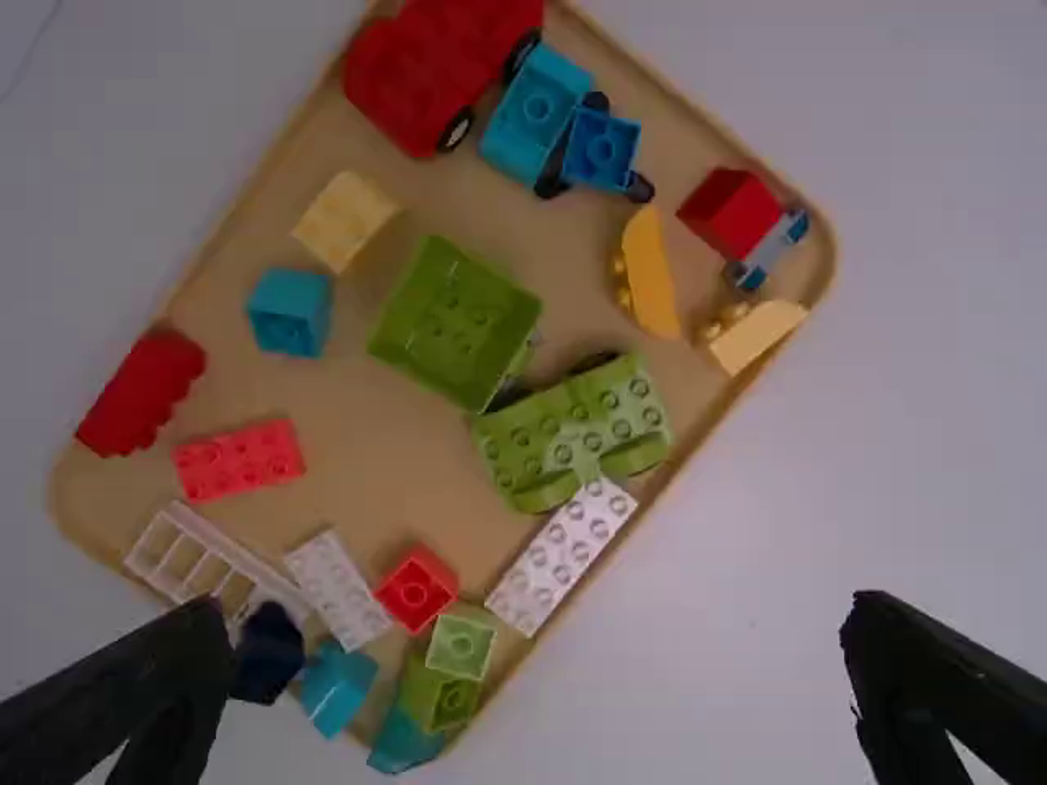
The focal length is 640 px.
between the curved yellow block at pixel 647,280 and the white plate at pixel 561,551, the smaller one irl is the curved yellow block.
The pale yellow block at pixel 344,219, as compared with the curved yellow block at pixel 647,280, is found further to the left in the image.
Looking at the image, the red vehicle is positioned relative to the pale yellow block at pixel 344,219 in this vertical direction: up.
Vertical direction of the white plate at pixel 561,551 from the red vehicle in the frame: down
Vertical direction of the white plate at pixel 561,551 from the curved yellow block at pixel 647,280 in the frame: down
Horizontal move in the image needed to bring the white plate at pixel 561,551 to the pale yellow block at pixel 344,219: left.
